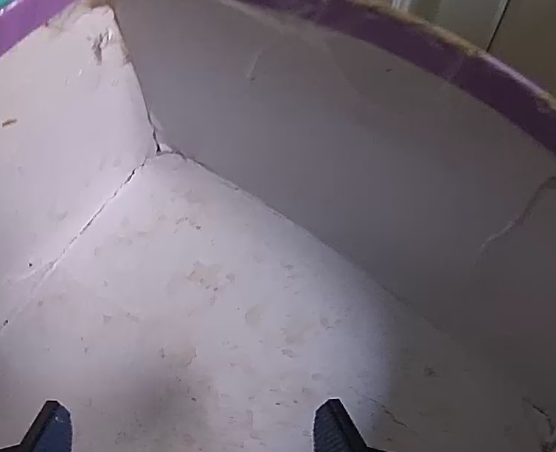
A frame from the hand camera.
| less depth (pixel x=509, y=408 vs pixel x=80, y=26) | Pixel x=80, y=26 |
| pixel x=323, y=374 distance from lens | 17.9 cm |
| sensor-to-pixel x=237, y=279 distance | 19.6 cm |
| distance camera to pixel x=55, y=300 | 18.9 cm |
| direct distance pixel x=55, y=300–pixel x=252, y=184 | 10.5 cm |
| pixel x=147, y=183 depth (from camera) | 21.5 cm |
